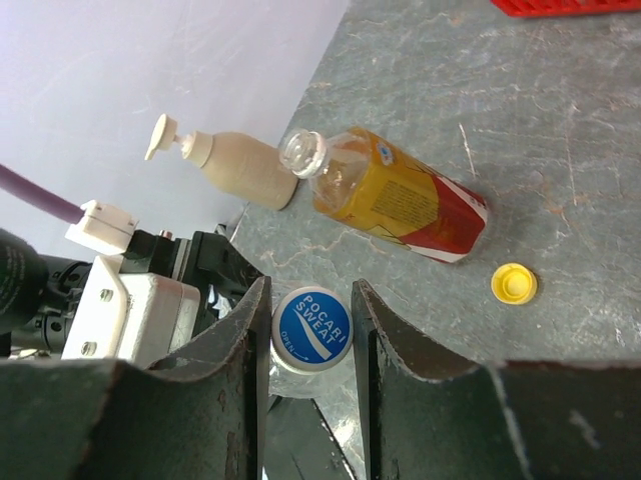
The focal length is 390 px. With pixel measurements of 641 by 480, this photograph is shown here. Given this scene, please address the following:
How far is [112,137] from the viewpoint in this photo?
63.8cm

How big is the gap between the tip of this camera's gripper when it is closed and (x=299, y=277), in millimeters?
379

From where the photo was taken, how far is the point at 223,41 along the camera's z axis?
2.094ft

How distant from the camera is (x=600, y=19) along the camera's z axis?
0.30 meters

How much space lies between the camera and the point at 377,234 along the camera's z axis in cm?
30.0

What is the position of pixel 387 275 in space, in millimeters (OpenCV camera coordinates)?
(71, 35, 407)

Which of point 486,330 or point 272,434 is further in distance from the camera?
point 272,434

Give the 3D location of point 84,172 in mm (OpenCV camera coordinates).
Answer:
(-388, -114, 645)

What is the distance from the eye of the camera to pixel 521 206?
1.031ft

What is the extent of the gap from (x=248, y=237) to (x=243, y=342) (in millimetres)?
598

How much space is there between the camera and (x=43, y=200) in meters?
0.14

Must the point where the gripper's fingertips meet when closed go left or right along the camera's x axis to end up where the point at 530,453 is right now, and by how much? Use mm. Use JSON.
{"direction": "right", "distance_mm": 22}

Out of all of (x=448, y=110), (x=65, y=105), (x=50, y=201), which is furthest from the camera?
(x=65, y=105)

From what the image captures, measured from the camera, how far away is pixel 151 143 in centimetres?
50.4

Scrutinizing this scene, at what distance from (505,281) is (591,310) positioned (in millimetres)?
60

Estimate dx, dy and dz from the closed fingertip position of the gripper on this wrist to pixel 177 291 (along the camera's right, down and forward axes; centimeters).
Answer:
(-5.4, 0.2, 0.5)

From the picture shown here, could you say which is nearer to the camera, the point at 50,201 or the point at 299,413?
the point at 50,201

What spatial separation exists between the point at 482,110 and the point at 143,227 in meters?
0.61

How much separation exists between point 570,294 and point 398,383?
25.4 centimetres

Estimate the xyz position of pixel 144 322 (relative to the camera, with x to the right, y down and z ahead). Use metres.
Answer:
(-0.063, 0.030, 0.142)

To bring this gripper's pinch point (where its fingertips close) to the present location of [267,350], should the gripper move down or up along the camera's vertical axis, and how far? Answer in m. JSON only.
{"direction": "down", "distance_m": 0.019}

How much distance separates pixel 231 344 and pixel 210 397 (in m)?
0.03

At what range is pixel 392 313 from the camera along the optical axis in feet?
0.35

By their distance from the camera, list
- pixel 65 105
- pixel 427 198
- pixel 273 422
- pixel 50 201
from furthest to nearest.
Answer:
1. pixel 65 105
2. pixel 273 422
3. pixel 427 198
4. pixel 50 201

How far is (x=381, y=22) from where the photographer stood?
53.7 centimetres

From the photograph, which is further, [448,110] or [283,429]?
[283,429]

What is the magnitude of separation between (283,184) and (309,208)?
0.06 metres
